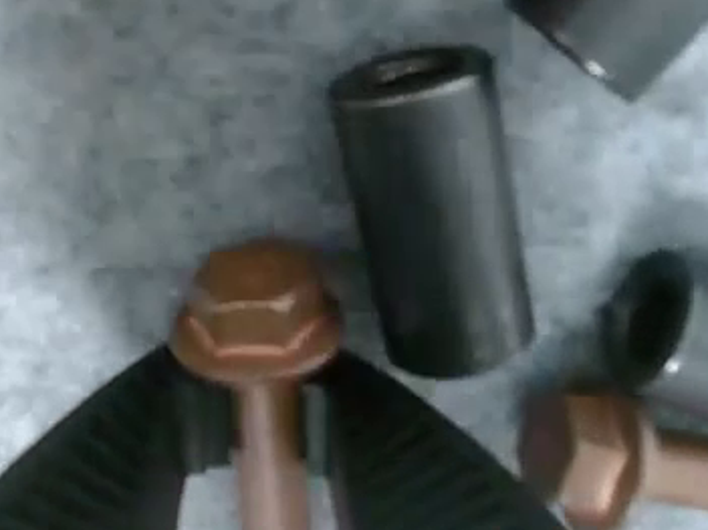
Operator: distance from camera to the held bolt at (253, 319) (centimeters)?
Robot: Depth: 10.0 cm.
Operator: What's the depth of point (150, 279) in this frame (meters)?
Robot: It's about 0.116 m away.
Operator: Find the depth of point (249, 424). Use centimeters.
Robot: Its depth is about 11.2 cm.
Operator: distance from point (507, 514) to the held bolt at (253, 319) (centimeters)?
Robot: ~3.3 cm
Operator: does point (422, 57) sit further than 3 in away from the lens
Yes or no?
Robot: yes
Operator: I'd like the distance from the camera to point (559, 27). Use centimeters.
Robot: I'd estimate 9.0 cm.
